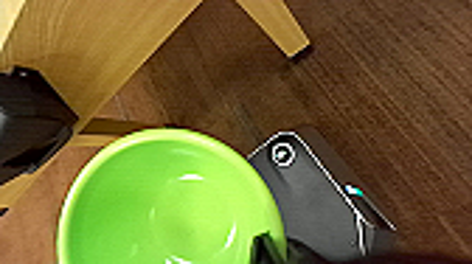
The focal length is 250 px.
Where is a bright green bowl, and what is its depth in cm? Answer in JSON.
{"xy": [169, 203], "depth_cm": 16.6}
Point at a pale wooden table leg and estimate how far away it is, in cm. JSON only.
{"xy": [268, 12], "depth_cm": 61.3}
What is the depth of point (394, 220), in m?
0.736
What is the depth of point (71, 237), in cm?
13.9
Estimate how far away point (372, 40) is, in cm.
77.0
